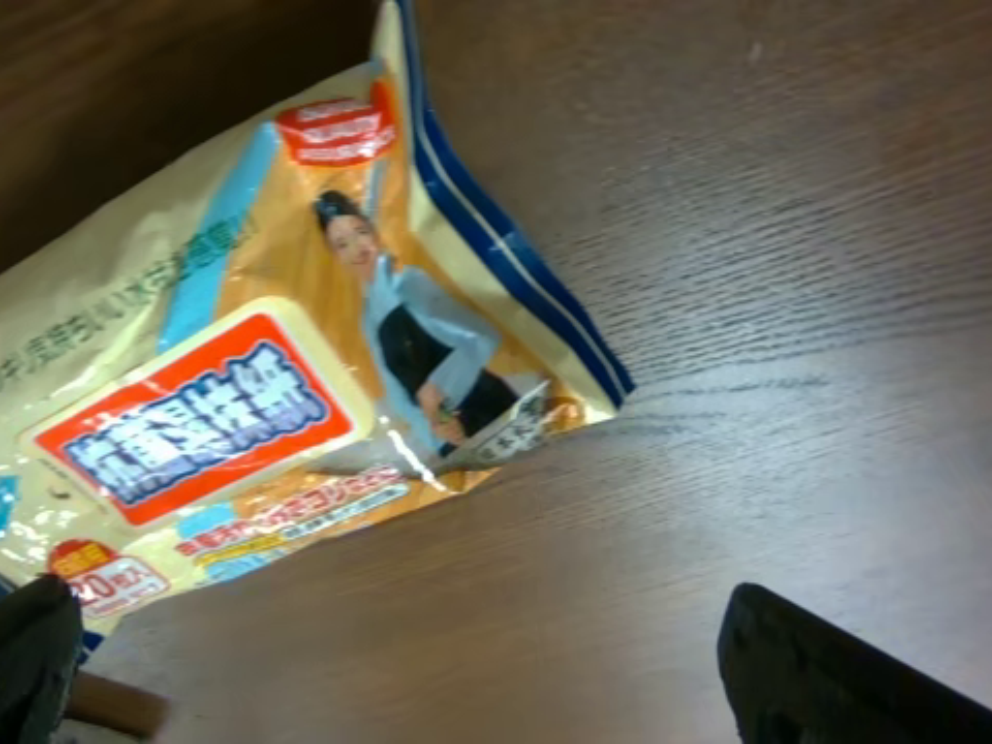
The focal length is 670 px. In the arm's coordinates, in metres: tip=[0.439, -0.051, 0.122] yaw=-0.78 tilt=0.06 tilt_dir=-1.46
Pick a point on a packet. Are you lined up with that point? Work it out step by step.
Packet: at (290, 344)
Going straight down, the gripper lands at: (383, 355)
Gap right in the image: about -0.023 m
Gap up in the image: about 0.006 m
Image right, in the arm's axes = (cos(yaw), sin(yaw)) = (cos(-0.78), sin(-0.78)) = (0.711, -0.703)
Image up, in the arm's axes = (-sin(yaw), cos(yaw)) = (0.703, 0.711)
Move = gap right * image right + gap up * image up = -0.023 * (0.711, -0.703) + 0.006 * (0.703, 0.711) = (-0.012, 0.020) m
New position = tip + move = (0.439, -0.051) + (-0.012, 0.020) = (0.427, -0.031) m
Distance to move = sqrt((-0.012)^2 + 0.020^2) = 0.023 m
Lined up (within 0.02 m)? 0.023 >= 0.02, so no
